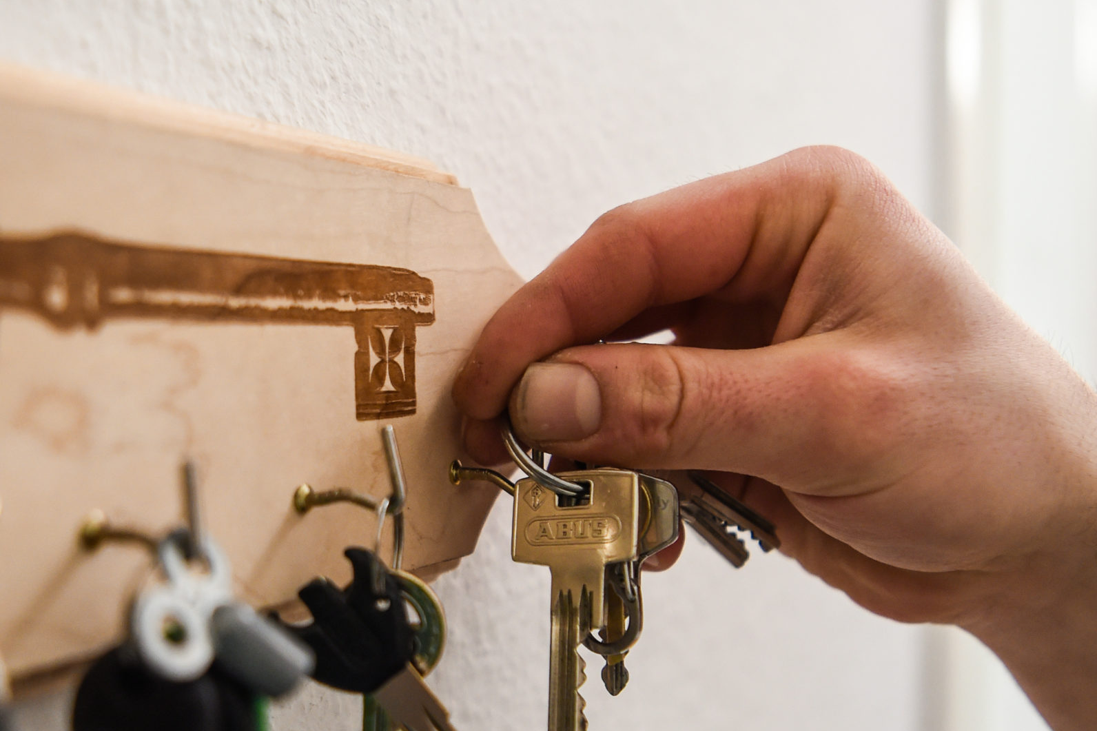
**What would you say the width of the black key fob seen at <358, 626> is? Answer in a sentence.**
The width of the black key fob seen at <358, 626> is 24 mm.

